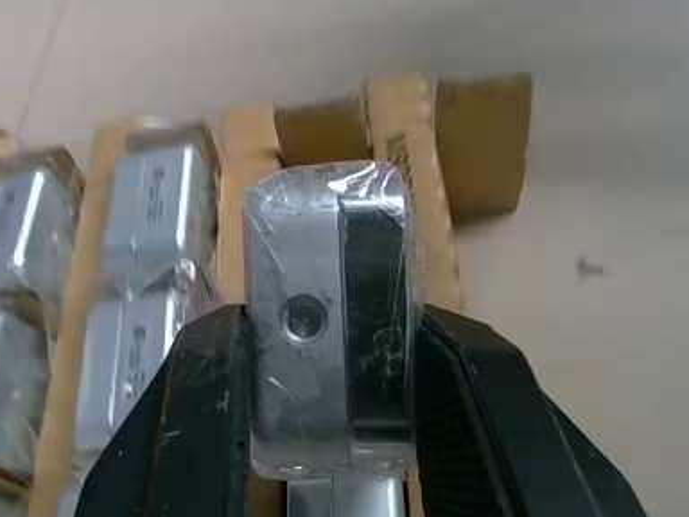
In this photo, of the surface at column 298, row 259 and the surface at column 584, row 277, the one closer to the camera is the surface at column 298, row 259.
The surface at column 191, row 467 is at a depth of 6.5 centimeters.
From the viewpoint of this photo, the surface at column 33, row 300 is 17.9 centimeters away.
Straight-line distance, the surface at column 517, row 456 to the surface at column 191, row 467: 3.0 centimeters.
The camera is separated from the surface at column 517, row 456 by 6.8 centimeters.
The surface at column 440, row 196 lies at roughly 18.3 centimeters from the camera.
